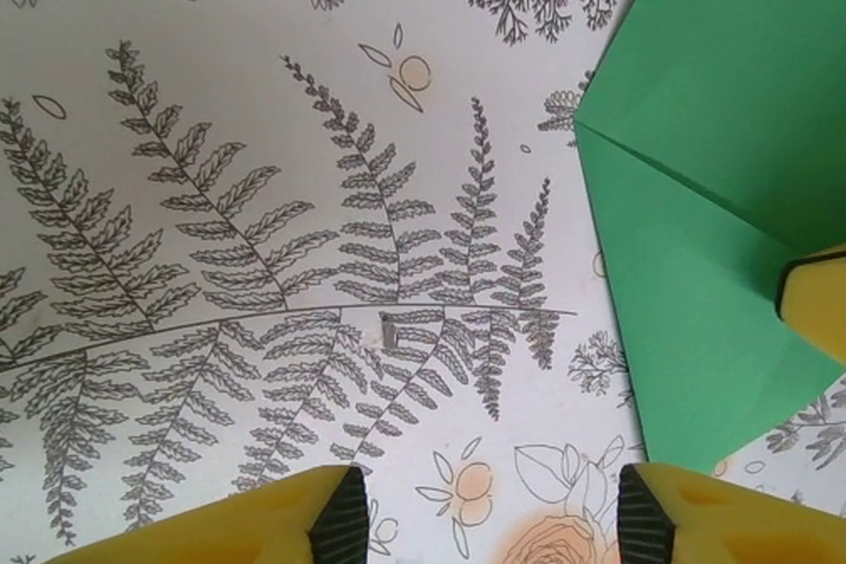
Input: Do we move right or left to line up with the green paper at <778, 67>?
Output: right
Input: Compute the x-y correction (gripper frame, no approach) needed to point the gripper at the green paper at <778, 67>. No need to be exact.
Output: 0.08 m right, then 0.04 m up
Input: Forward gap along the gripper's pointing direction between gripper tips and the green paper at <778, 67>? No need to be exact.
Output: 0.11 m
